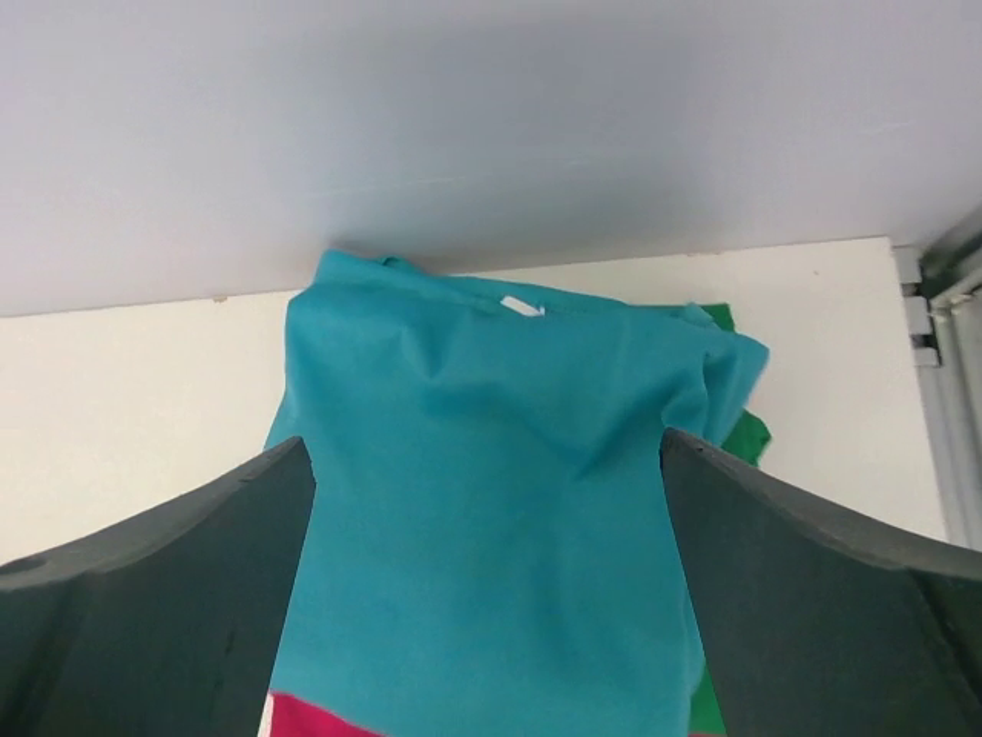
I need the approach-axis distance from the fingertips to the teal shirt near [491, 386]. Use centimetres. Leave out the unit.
9.3
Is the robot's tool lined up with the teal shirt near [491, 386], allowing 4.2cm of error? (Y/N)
N
